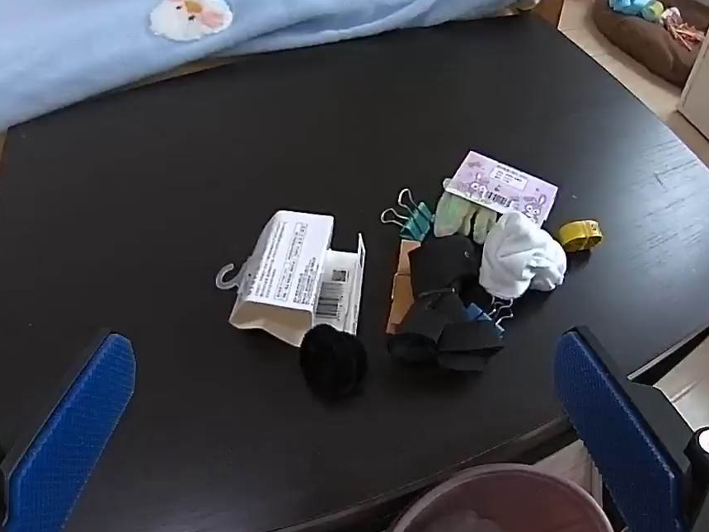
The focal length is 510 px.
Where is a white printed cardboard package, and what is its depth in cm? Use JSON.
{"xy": [298, 285], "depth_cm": 25.5}
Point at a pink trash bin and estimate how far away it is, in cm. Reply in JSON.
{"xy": [555, 520], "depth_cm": 38.4}
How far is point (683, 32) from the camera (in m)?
1.117
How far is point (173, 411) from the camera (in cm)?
24.5
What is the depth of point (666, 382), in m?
0.611
